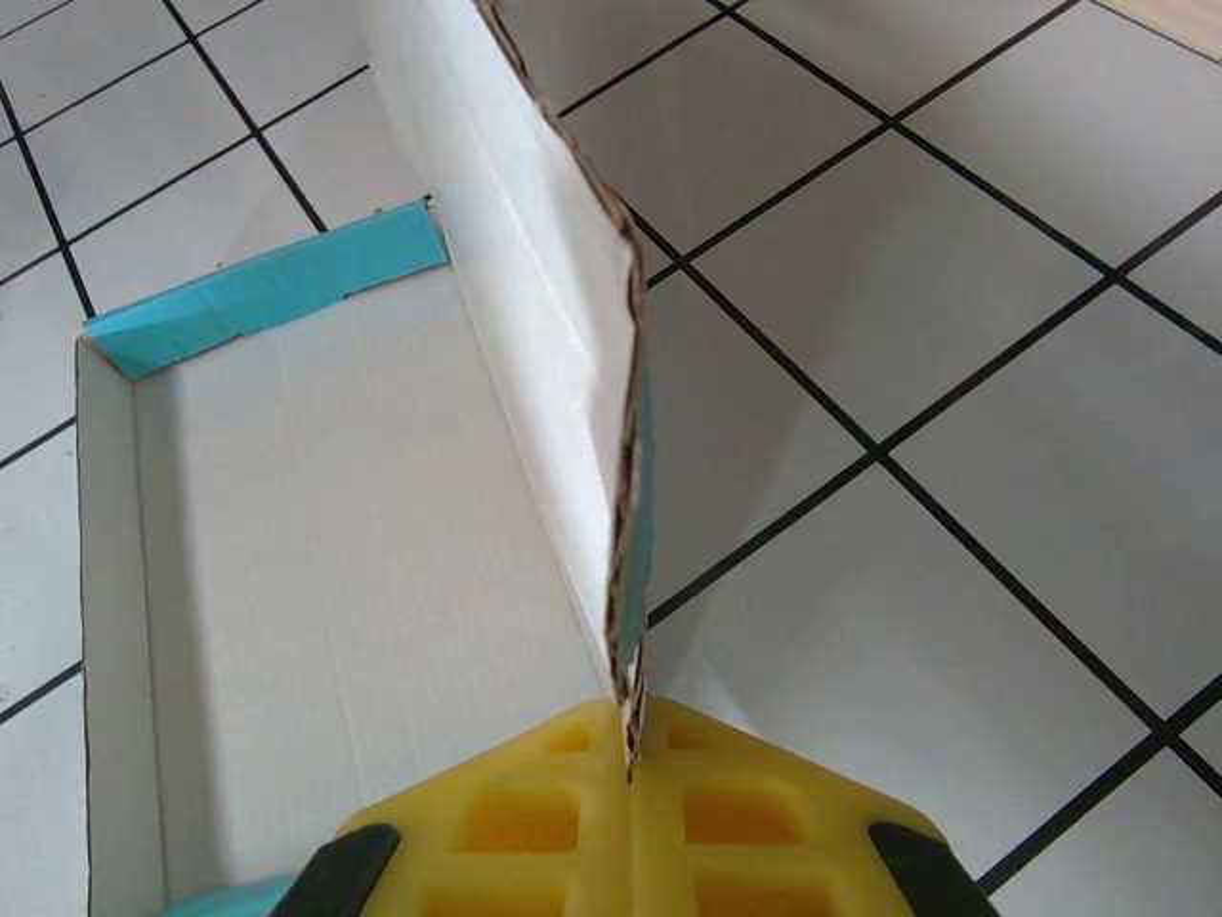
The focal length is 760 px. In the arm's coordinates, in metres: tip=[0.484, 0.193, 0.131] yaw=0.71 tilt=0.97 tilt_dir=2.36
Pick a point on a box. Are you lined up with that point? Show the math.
Box: at (367, 505)
Going straight down, the gripper lands at: (680, 813)
Gap right in the image ≈ -0.098 m
Gap up in the image ≈ 0.096 m
Image right, in the arm's axes = (cos(yaw), sin(yaw)) = (cos(0.71), sin(0.71)) = (0.758, 0.652)
Image up, in the arm's axes = (-sin(yaw), cos(yaw)) = (-0.652, 0.758)
Move = gap right * image right + gap up * image up = -0.098 * (0.758, 0.652) + 0.096 * (-0.652, 0.758) = (-0.137, 0.009) m
Target = tip + move = (0.484, 0.193) + (-0.137, 0.009) = (0.347, 0.202) m
Distance to move = sqrt((-0.137)^2 + 0.009^2) = 0.137 m
Lined up (within 0.02 m)? 0.137 >= 0.02, so no
